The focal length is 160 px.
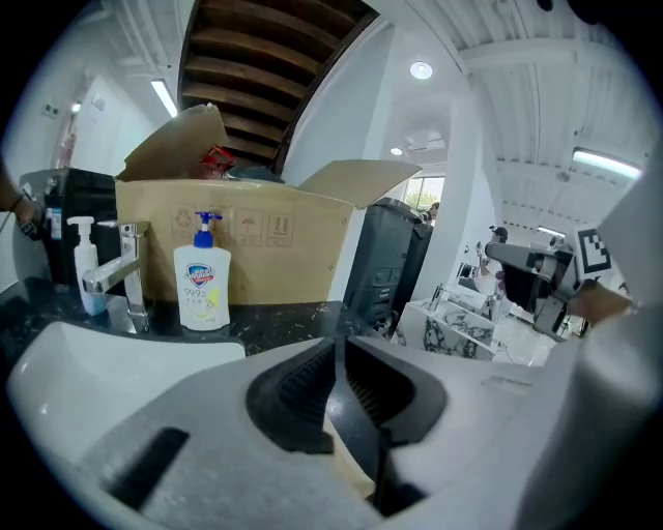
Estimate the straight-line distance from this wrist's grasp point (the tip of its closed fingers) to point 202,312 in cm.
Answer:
24.3

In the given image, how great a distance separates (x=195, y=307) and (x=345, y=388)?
0.265m

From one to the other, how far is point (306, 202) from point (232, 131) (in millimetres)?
1963

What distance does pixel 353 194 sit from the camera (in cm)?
42.5

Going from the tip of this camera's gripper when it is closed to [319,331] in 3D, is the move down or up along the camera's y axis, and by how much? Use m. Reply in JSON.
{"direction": "down", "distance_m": 0.094}

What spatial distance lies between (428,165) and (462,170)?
616.0cm

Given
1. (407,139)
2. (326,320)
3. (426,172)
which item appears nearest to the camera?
(326,320)

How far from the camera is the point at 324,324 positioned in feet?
1.130

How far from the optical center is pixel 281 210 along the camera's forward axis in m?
0.276

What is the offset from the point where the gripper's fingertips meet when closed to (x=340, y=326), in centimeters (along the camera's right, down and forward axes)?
(0.4, 9.7, 24.1)

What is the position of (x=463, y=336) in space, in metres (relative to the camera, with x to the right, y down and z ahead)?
(0.513, 0.298, 0.487)

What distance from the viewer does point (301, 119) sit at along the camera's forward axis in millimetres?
1556

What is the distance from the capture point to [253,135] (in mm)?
1324

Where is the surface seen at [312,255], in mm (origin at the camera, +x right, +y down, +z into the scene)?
(-53, -17, 355)

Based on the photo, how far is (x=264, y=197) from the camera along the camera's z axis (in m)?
0.251

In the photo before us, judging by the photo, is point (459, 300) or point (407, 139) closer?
point (459, 300)

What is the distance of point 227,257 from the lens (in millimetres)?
225

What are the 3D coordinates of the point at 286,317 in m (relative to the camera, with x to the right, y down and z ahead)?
(-0.110, 0.123, 0.332)

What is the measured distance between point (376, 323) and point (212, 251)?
3.873 feet

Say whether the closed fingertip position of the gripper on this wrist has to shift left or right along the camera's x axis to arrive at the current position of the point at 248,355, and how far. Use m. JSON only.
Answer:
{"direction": "left", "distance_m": 0.145}

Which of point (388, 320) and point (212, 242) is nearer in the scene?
point (212, 242)

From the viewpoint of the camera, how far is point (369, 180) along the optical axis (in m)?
0.440

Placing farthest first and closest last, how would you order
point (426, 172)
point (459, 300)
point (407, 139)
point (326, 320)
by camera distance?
point (426, 172)
point (407, 139)
point (459, 300)
point (326, 320)

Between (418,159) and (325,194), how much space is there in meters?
7.103

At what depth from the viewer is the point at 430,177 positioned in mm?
5498

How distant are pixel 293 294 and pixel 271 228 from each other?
0.178 metres
